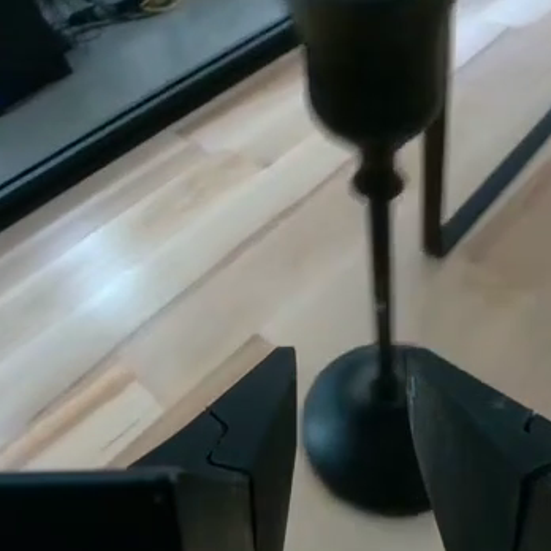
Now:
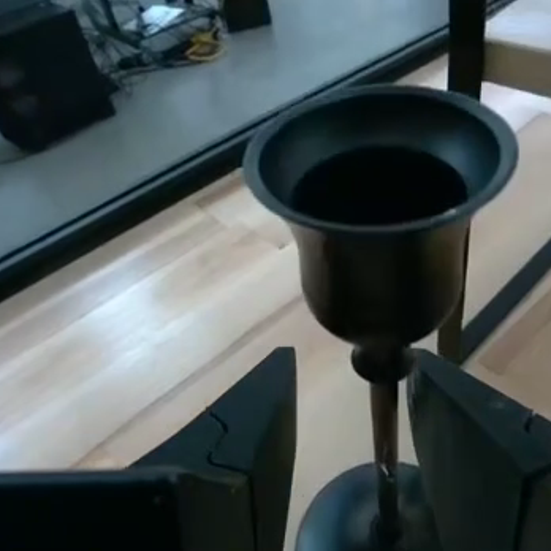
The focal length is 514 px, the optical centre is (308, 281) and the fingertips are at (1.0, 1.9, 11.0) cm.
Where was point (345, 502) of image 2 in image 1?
[346, 373]
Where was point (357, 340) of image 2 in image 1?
[355, 140]
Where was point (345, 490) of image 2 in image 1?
[344, 367]
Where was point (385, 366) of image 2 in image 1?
[378, 177]
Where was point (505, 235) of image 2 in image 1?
[480, 141]
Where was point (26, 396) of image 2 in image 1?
[32, 317]
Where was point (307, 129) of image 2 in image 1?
out of view
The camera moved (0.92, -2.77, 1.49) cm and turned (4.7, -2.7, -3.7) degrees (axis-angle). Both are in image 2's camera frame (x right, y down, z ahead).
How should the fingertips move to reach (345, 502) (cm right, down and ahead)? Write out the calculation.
In image 1: (346, 373)
Lens distortion: small
With the camera's turn undone = (346, 373) rotated by (-4.7, 2.7, 3.7) degrees = (364, 421)
Parallax in y = 421 - 502 = -81 px
Pixels from centre = 421 - 281 = 140 px
Depth = (focal length * move down - pixels from centre * move ahead) / parallax = (514 * (-2.77) - 140 * 1.49) / (-81) = (-1423.78 - 208.6) / (-81) = -1632.38 / (-81) = 20.2 cm
Right of the camera = (x - centre x) * depth / focal length = (345 - 308) * 20.2 / 514 = 1.5 cm
Down from the camera = (y - centre y) * depth / focal length = (502 - 281) * 20.2 / 514 = 8.7 cm
From the fingertips = (right, down, depth) - fingertips = (1.5, 8.7, 20.2) - (1.0, 1.9, 11.0) = (0.5, 6.8, 9.2) cm
Would closing now pinch that exact spot? no
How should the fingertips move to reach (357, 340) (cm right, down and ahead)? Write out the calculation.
In image 1: (355, 140)
Lens distortion: small
With the camera's turn undone = (355, 140) rotated by (-4.7, 2.7, 3.7) degrees = (386, 188)
Parallax in y = 188 - 340 = -152 px
Pixels from centre = 188 - 281 = -93 px
Depth = (focal length * move down - pixels from centre * move ahead) / parallax = (514 * (-2.77) - (-93) * 1.49) / (-152) = (-1423.78 - (-138.57)) / (-152) = -1285.21 / (-152) = 8.5 cm
Right of the camera = (x - centre x) * depth / focal length = (357 - 308) * 8.5 / 514 = 0.8 cm
Down from the camera = (y - centre y) * depth / focal length = (340 - 281) * 8.5 / 514 = 1.0 cm
From the fingertips = (right, down, depth) - fingertips = (0.8, 1.0, 8.5) - (1.0, 1.9, 11.0) = (-0.2, -0.9, -2.5) cm
Would closing now pinch that exact spot? maybe
